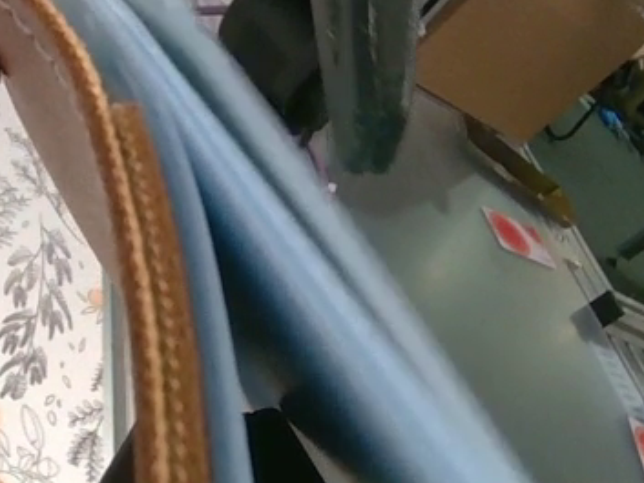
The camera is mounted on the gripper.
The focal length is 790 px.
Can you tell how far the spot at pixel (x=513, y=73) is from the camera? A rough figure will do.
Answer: About 95 cm from the camera.
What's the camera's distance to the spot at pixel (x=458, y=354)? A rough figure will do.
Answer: Close to 60 cm.
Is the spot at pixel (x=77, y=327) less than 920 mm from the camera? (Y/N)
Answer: Y
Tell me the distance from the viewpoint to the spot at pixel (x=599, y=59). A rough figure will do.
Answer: It's about 96 cm away.
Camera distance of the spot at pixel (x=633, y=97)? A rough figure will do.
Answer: It's about 568 cm away.
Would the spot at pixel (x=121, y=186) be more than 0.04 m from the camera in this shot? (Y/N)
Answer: Y
